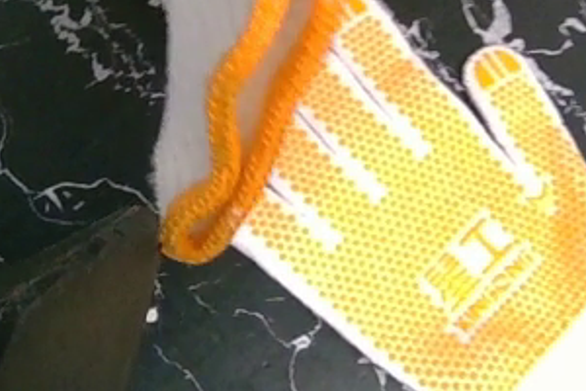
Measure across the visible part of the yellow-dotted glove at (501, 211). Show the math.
Real size ~ 13.0 cm
Edges: (393, 375), (561, 122)
Apparent size = sqrt((561 - 393)**2 + (375 - 122)**2) = 304 px
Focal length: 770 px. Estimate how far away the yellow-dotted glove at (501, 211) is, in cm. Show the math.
Distance = focal length * real size / apparent size = 770 * 13.0 / 304 = 32.9 cm
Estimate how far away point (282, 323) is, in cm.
29.6
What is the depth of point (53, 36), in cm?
30.4
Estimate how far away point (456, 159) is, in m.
0.322
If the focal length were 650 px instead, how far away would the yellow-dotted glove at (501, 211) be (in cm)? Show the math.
Distance = focal length * real size / apparent size = 650 * 13.0 / 304 = 27.8 cm
